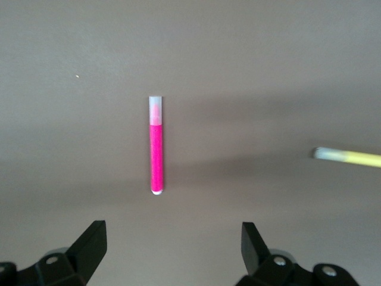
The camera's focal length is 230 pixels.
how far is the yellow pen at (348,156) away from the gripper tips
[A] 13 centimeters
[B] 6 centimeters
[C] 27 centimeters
C
